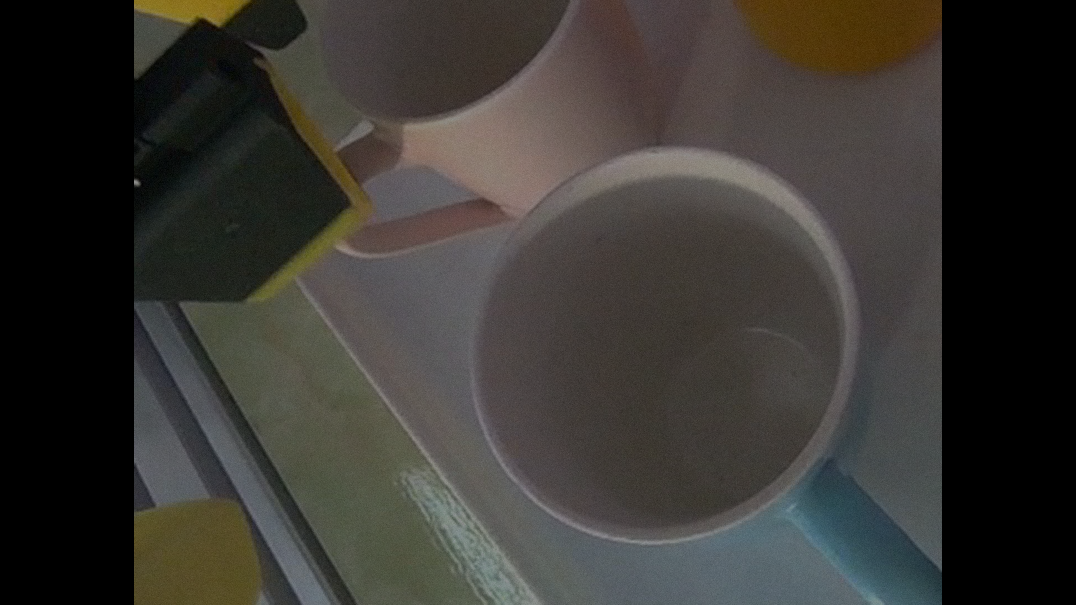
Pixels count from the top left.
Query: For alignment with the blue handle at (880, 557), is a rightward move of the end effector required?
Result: Yep
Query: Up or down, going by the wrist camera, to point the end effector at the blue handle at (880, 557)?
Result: Down
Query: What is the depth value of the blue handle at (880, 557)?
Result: Around 15.7cm
